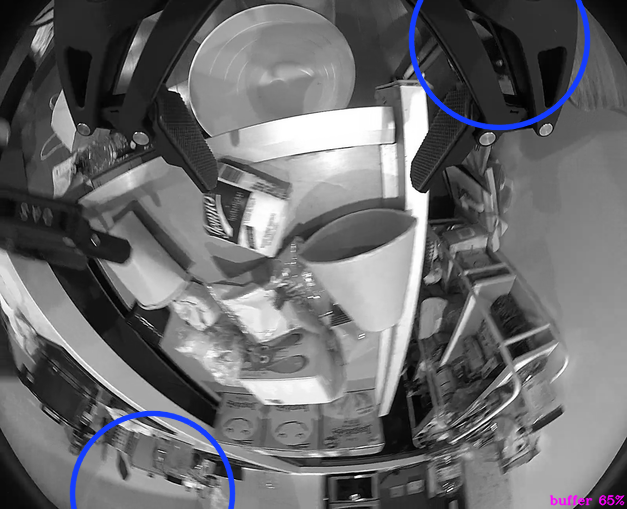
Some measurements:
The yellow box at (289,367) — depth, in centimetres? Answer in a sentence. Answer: The yellow box at (289,367) lies at roughly 21.5 centimeters from the camera.
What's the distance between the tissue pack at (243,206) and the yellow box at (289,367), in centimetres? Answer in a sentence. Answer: The direct distance between the tissue pack at (243,206) and the yellow box at (289,367) works out to 15.6 centimeters.
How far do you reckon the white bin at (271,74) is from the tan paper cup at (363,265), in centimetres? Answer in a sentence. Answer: The 3D distance between the white bin at (271,74) and the tan paper cup at (363,265) comes to 56.3 centimeters.
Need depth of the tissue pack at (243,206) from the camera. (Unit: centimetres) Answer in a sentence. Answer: From the viewpoint of this photo, the tissue pack at (243,206) is 15.5 centimeters away.
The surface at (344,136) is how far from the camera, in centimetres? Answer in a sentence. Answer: The camera is separated from the surface at (344,136) by 15.2 centimeters.
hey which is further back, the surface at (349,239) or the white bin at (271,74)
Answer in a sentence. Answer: Out of the surface at (349,239) and the white bin at (271,74), the one further from the camera is the white bin at (271,74).
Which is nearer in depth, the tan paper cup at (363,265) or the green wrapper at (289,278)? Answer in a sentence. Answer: Between the tan paper cup at (363,265) and the green wrapper at (289,278), the one more in the foreground is the tan paper cup.
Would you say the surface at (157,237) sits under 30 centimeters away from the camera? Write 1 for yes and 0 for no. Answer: 1
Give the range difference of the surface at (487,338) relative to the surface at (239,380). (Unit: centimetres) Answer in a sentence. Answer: Relative to the surface at (239,380), the surface at (487,338) is further back by 36.3 centimeters.
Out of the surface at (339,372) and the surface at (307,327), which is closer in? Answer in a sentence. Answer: Looking at the surface at (339,372) and the surface at (307,327), what sits nearer the lens is the surface at (307,327).
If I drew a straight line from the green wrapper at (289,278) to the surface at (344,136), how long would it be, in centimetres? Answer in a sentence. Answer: The direct distance between the green wrapper at (289,278) and the surface at (344,136) works out to 12.0 centimeters.
